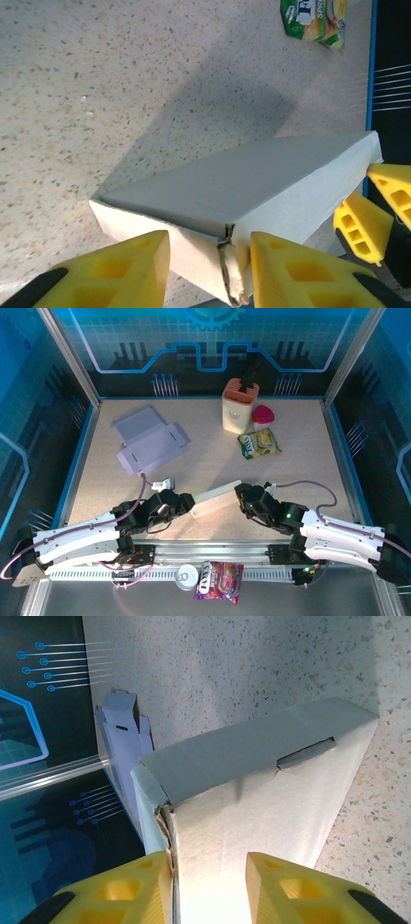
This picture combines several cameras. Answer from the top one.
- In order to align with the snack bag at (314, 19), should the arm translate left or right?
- right
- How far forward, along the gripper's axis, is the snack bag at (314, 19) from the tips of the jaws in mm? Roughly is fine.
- 347 millimetres
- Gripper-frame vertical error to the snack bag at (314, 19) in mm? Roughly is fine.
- up 83 millimetres
